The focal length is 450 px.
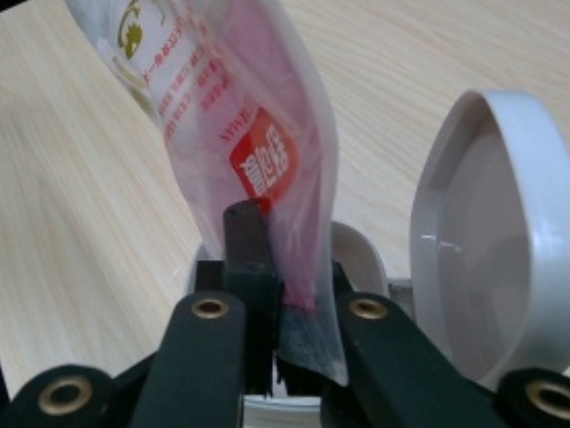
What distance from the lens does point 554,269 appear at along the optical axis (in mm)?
87

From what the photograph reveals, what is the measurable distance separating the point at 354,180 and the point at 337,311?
25.7 cm

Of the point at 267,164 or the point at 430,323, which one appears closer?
the point at 267,164

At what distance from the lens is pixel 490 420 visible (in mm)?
55

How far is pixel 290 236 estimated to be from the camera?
8.4 cm

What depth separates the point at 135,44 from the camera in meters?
0.155

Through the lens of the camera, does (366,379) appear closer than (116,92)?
Yes

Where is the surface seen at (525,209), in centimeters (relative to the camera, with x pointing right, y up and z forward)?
(4.4, 0.1, 9.0)

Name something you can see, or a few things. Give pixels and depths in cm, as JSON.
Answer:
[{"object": "bag", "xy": [222, 94], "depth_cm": 10.9}]

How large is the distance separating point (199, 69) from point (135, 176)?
241 mm

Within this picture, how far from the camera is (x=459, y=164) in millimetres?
143

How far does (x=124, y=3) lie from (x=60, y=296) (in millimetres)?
207

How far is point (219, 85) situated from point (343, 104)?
0.280m

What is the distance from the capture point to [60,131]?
375 millimetres

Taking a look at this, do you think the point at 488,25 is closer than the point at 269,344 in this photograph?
No

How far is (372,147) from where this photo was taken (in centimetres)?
34.5

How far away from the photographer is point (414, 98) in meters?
0.373

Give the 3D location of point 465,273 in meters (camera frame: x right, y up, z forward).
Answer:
(0.053, -0.018, 0.142)
